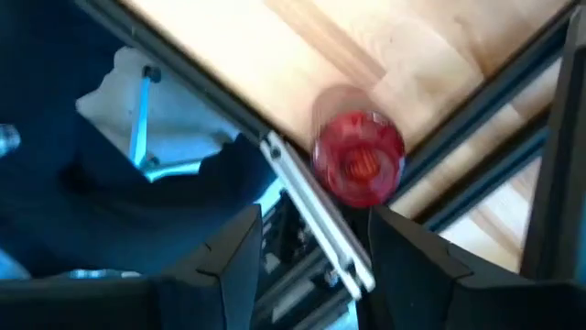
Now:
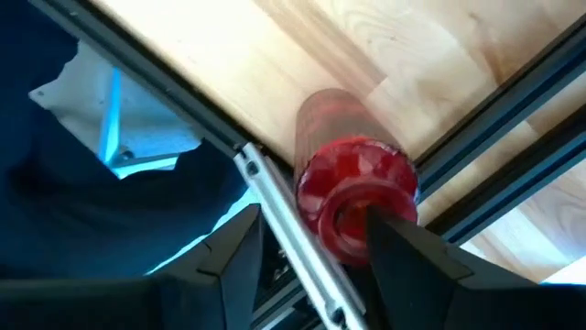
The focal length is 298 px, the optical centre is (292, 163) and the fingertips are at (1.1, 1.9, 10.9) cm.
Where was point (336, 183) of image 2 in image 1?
[341, 143]
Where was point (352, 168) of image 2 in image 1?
[353, 133]
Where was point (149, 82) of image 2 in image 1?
[190, 83]
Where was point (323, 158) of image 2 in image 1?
[332, 124]
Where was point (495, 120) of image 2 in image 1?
[483, 105]
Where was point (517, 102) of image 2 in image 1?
[502, 88]
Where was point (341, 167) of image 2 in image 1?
[345, 132]
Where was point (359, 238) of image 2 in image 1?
[359, 182]
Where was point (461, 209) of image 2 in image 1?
[458, 186]
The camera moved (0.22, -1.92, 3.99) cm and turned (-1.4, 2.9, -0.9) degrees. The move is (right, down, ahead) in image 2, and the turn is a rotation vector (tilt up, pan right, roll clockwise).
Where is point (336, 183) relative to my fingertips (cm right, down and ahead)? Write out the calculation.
In image 1: (341, 143)
Lens distortion: small
With the camera's turn undone = (341, 143) rotated by (1.4, -2.9, 0.9) degrees = (326, 136)
Disparity in y = 136 - 183 = -47 px
Pixels from centre = 136 - 163 = -27 px
Depth = (focal length * move down - pixels from centre * move ahead) / disparity = (298 * (-1.92) - (-27) * 3.99) / (-47) = (-572.16 - (-107.73)) / (-47) = -464.43 / (-47) = 9.9 cm
Right of the camera = (x - centre x) * depth / focal length = (336 - 292) * 9.9 / 298 = 1.5 cm
Down from the camera = (y - centre y) * depth / focal length = (183 - 163) * 9.9 / 298 = 0.7 cm
Offset = (right, down, depth) - fingertips = (1.5, 0.7, 9.9) - (1.1, 1.9, 10.9) = (0.4, -1.2, -1.0) cm
If I closed now, would that point be between the fingertips? maybe
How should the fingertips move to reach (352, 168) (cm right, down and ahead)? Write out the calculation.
In image 1: (353, 133)
Lens distortion: small
With the camera's turn undone = (353, 133) rotated by (1.4, -2.9, 0.9) degrees = (338, 127)
Disparity in y = 127 - 168 = -41 px
Pixels from centre = 127 - 163 = -36 px
Depth = (focal length * move down - pixels from centre * move ahead) / disparity = (298 * (-1.92) - (-36) * 3.99) / (-41) = (-572.16 - (-143.64)) / (-41) = -428.52 / (-41) = 10.5 cm
Right of the camera = (x - centre x) * depth / focal length = (352 - 292) * 10.5 / 298 = 2.1 cm
Down from the camera = (y - centre y) * depth / focal length = (168 - 163) * 10.5 / 298 = 0.2 cm
Offset = (right, down, depth) - fingertips = (2.1, 0.2, 10.5) - (1.1, 1.9, 10.9) = (1.0, -1.7, -0.4) cm
If I closed now, would that point be between the fingertips? maybe
